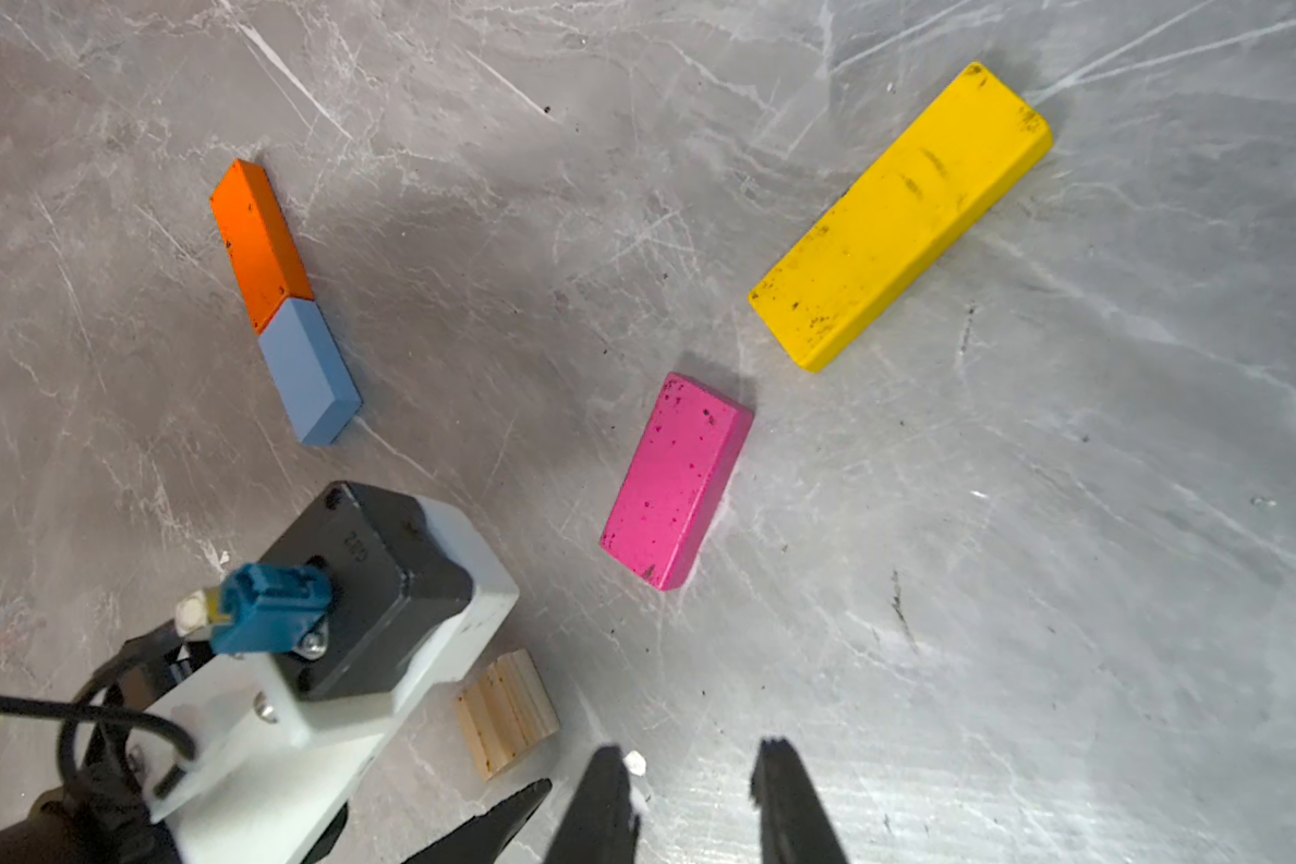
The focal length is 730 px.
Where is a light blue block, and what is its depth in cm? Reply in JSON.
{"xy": [321, 399], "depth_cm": 32.3}
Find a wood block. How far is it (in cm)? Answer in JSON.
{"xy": [503, 707], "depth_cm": 25.9}
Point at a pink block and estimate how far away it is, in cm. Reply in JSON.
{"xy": [699, 426], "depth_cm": 23.3}
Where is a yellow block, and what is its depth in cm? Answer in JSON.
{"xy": [974, 141], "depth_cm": 20.2}
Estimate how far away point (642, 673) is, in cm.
24.9
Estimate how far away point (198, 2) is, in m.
0.442
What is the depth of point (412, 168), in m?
0.332
